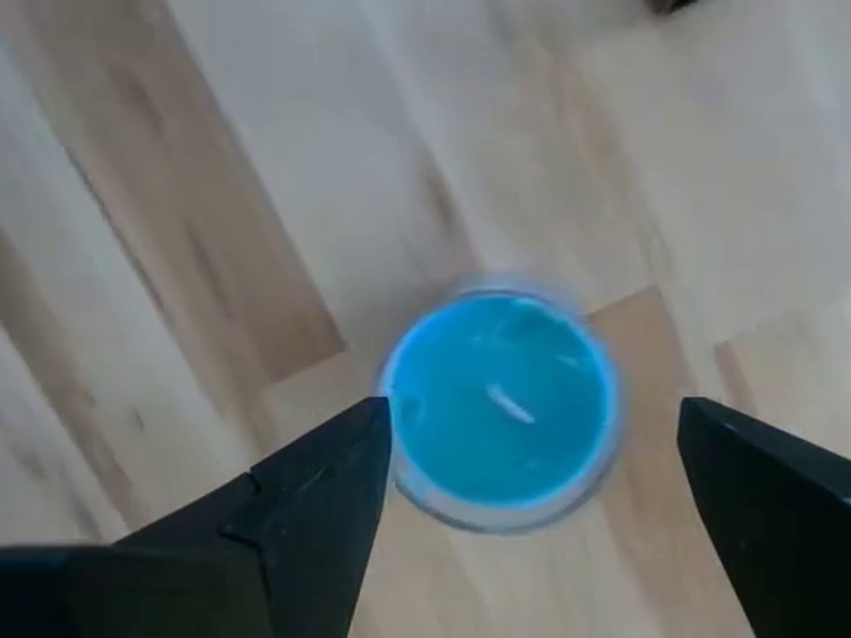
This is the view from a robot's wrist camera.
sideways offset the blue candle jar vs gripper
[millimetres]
Left by 9 mm
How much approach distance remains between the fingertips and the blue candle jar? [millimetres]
14 mm
